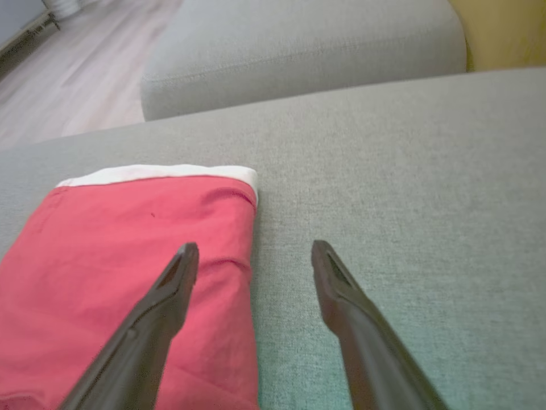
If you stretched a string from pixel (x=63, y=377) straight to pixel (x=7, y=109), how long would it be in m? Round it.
Estimated: 2.1 m.
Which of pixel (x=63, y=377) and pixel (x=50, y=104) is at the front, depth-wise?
Pixel (x=63, y=377) is closer.
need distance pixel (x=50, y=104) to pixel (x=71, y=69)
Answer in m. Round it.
It comes to 0.4 m.
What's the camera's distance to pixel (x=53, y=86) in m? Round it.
1.5 m.
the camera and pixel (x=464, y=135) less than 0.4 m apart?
Yes.
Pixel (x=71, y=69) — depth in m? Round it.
1.7 m.
